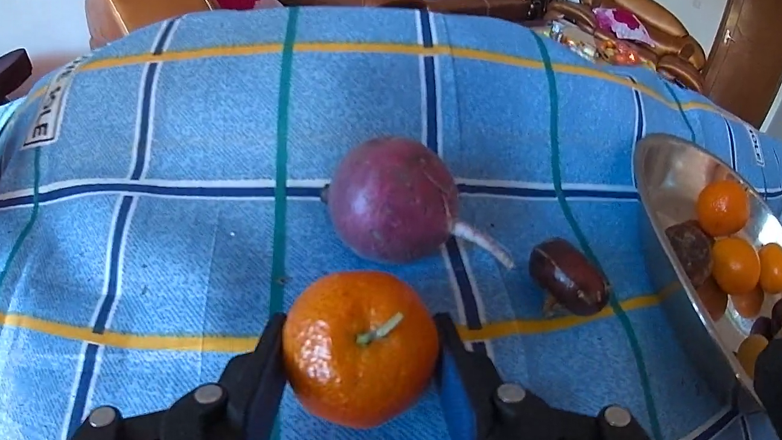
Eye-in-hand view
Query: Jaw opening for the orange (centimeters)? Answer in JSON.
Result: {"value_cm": 4.3}
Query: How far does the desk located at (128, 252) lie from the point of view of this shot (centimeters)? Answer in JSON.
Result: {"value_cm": 14.5}
